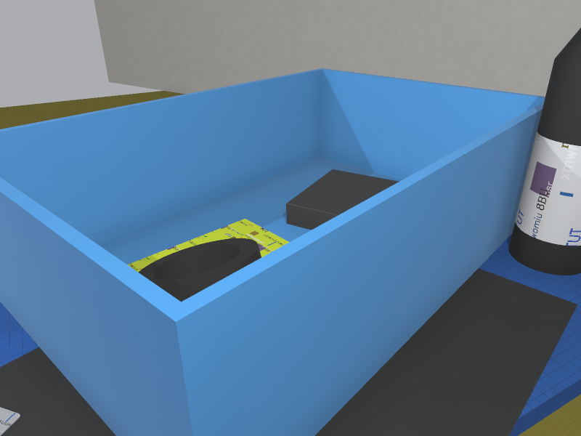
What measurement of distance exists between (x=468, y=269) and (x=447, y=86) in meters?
0.305

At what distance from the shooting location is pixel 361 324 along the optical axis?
34.4 centimetres

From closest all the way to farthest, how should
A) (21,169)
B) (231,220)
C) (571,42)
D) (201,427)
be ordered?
(201,427)
(571,42)
(21,169)
(231,220)

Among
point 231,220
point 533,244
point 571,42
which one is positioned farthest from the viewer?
point 231,220

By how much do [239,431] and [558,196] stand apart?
425 millimetres

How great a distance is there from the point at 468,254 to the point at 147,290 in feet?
1.251

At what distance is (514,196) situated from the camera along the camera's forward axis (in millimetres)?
570

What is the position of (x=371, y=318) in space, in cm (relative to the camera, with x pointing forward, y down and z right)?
(35.5, 7.9, 6.3)

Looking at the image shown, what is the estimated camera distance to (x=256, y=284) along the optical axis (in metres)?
0.234

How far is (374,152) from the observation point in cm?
80.8

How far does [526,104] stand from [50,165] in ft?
1.997

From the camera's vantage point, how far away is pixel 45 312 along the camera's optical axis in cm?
36.4

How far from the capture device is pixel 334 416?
356 mm

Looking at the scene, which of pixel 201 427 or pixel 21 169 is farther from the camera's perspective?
pixel 21 169

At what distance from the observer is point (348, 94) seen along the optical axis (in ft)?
2.637

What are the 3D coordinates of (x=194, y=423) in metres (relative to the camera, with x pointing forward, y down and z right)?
(0.230, 0.104, -0.049)

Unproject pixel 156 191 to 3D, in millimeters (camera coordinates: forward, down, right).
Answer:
(636, -37, -188)

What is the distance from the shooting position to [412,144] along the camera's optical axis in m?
0.752

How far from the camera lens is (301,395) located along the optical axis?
30.7cm

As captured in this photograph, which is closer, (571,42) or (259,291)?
(259,291)

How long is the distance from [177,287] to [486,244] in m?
0.378

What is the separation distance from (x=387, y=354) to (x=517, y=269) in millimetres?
239
